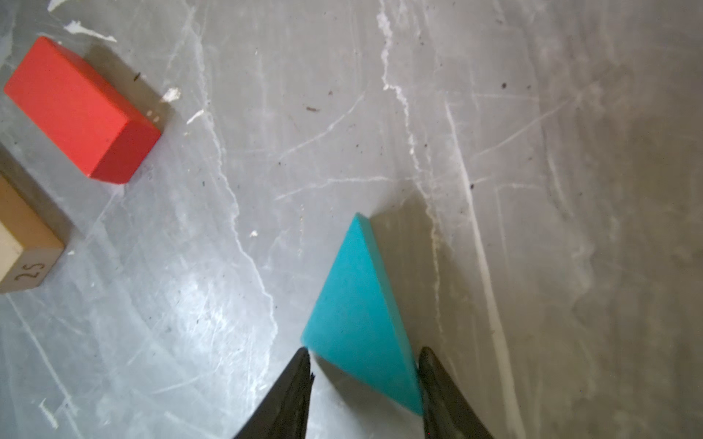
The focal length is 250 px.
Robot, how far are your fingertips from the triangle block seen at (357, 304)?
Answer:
0.023 m.
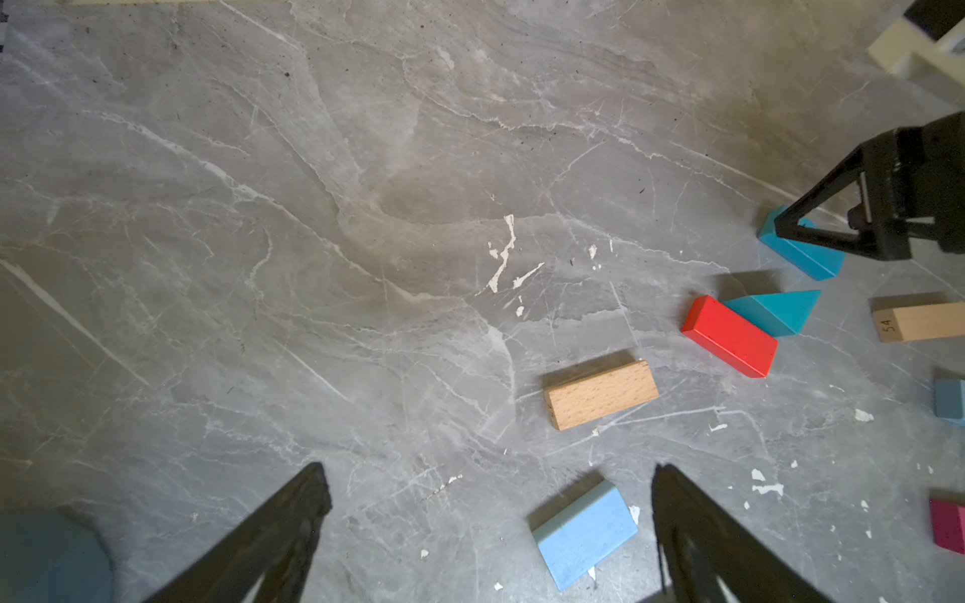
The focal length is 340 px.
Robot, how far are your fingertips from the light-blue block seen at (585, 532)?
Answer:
0.152 m.
